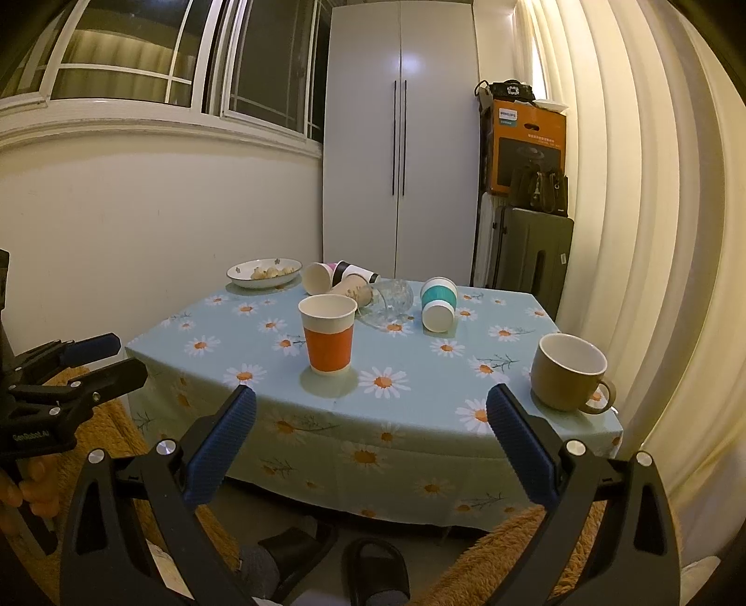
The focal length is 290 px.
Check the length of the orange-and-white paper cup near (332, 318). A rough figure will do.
A ruler laid along the orange-and-white paper cup near (332, 318) would read about 4 in.

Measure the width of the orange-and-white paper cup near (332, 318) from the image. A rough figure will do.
A gripper closing on the orange-and-white paper cup near (332, 318) needs an opening of about 2 in.

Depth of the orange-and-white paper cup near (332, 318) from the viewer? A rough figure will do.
Looking through the camera, the orange-and-white paper cup near (332, 318) is about 13 in away.

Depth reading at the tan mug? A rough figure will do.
The tan mug is at a depth of 10 in.

